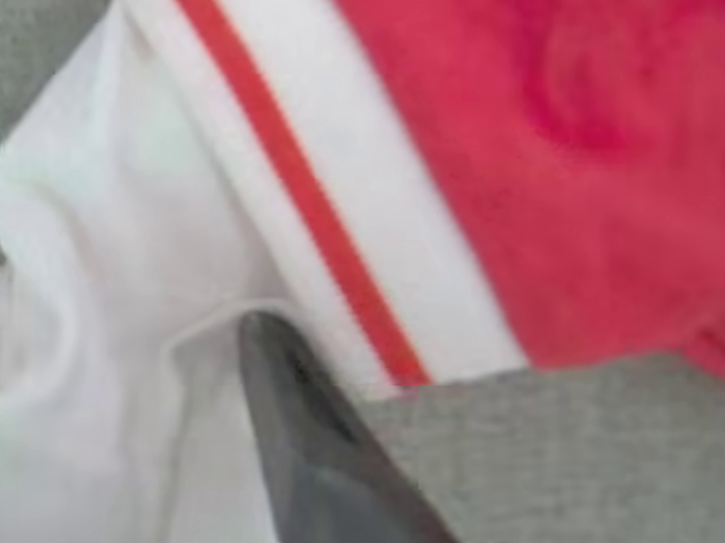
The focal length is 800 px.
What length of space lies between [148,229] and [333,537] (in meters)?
0.038

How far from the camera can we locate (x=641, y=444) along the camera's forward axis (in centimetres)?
14.4

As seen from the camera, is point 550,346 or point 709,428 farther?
point 709,428

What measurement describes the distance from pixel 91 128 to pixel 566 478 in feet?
0.306

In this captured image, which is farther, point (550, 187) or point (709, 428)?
point (709, 428)

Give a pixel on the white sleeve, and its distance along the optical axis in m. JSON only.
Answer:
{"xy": [107, 193], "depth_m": 0.088}

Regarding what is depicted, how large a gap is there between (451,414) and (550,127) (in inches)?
2.21

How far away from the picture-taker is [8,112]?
10.0cm

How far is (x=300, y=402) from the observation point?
8.6cm

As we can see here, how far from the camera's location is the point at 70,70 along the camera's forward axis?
90mm

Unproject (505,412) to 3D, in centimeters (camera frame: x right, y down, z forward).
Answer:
(2.0, 2.1, 13.5)

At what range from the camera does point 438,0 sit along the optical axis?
0.083 metres

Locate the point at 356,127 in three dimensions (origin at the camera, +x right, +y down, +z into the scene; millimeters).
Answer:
(-1, -14, 83)

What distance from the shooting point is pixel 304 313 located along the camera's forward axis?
0.296 ft

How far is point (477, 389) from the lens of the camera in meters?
0.133

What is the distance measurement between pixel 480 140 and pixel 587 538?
83 millimetres

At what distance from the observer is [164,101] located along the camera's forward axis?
0.087 metres

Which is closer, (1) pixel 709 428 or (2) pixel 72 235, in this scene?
(2) pixel 72 235

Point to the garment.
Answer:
(659, 67)
